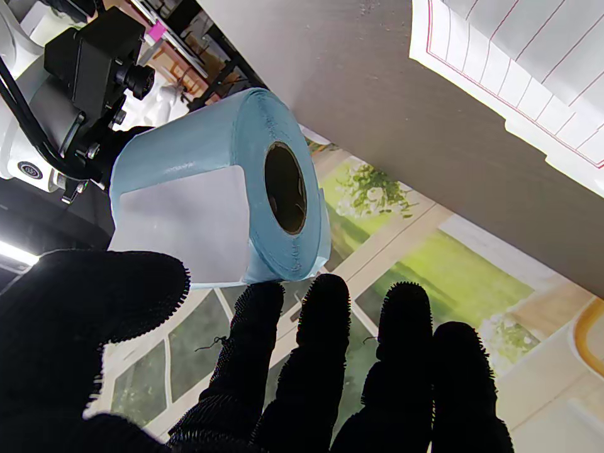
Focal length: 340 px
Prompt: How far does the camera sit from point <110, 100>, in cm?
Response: Roughly 17.9 cm

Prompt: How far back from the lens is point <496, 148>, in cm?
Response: Roughly 33.1 cm

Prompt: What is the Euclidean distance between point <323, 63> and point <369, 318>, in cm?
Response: Roughly 37.5 cm

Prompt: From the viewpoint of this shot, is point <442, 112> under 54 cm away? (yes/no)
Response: Yes

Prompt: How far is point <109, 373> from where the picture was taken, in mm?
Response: Roughly 751 mm

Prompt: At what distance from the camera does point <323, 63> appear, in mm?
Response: Roughly 497 mm

